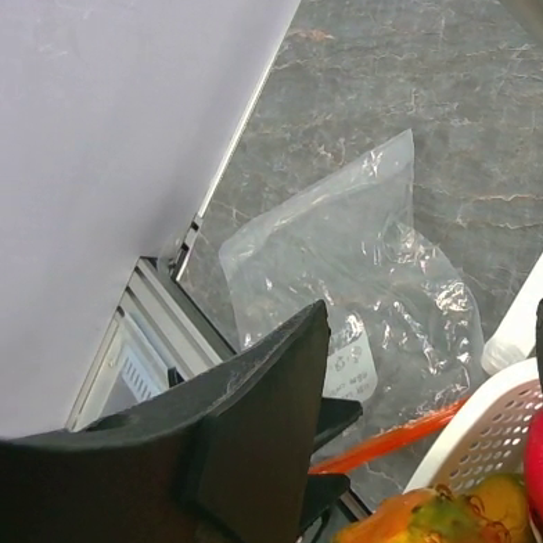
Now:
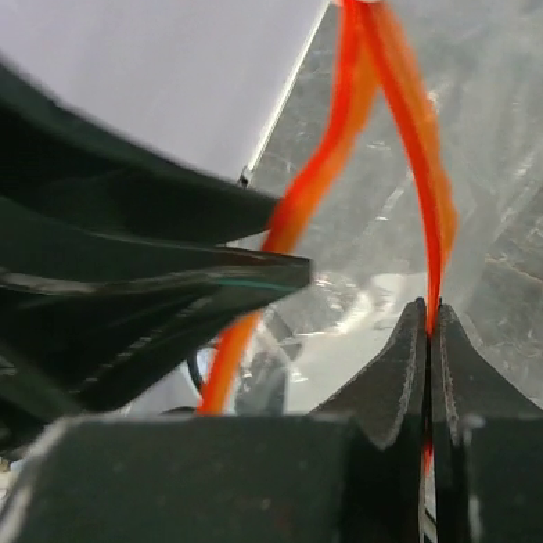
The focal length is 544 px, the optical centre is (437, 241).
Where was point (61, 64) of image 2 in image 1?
[31, 130]
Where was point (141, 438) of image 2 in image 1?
on the gripper
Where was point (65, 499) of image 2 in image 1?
on the gripper
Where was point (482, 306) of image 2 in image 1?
[395, 319]
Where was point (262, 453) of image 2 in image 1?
on the gripper
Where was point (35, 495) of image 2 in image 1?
on the gripper
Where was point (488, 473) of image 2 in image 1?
on the gripper
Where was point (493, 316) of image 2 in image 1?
[403, 327]
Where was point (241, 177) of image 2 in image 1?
[193, 224]
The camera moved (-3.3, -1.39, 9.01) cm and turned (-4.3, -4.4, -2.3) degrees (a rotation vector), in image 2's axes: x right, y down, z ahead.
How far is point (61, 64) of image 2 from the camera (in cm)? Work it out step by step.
Same point in image 1: (31, 130)
Lens distortion: too large to triangulate
Depth by eye ≈ 45.6 cm
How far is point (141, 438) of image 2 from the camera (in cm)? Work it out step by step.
Same point in image 1: it moves with the camera, so can't triangulate
Depth by eye ≈ 3.3 cm
